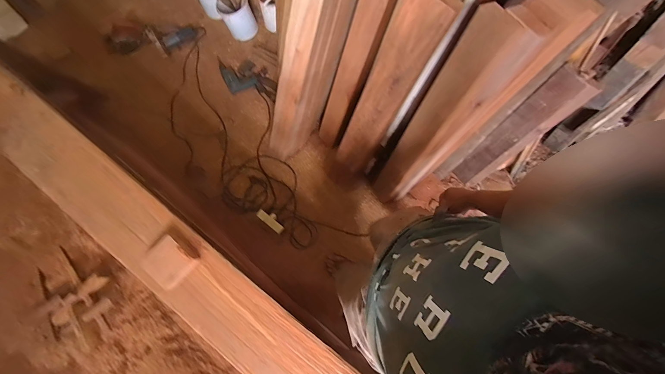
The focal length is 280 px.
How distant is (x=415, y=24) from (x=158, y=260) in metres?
0.906

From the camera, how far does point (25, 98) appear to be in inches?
34.96

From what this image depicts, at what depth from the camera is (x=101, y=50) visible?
1612 mm

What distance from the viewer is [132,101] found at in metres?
1.545

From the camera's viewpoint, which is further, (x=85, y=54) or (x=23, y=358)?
(x=85, y=54)

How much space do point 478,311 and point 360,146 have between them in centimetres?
97.2

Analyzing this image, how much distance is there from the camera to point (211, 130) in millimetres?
1640

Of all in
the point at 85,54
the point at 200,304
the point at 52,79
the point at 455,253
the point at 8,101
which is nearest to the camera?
the point at 455,253

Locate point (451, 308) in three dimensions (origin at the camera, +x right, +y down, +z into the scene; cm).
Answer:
(12.1, 12.4, 28.8)

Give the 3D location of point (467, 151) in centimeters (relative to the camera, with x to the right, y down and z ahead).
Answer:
(59.7, -15.9, 125.3)

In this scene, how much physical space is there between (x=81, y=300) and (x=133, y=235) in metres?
0.286

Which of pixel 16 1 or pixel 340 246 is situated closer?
pixel 340 246

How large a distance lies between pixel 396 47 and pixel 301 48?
1.204 feet

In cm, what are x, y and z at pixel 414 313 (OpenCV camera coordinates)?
(10.2, 15.7, 35.2)

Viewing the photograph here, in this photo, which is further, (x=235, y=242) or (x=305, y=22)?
(x=235, y=242)

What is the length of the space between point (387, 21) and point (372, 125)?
13.83 inches

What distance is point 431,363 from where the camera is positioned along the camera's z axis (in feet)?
0.885

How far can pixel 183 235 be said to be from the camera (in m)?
0.801

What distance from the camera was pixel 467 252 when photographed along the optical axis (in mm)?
316

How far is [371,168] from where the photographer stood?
1413 mm

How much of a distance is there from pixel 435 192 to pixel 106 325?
1.437 metres

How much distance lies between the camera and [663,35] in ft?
2.911

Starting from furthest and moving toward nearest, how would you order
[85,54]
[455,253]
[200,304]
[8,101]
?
[85,54] → [8,101] → [200,304] → [455,253]
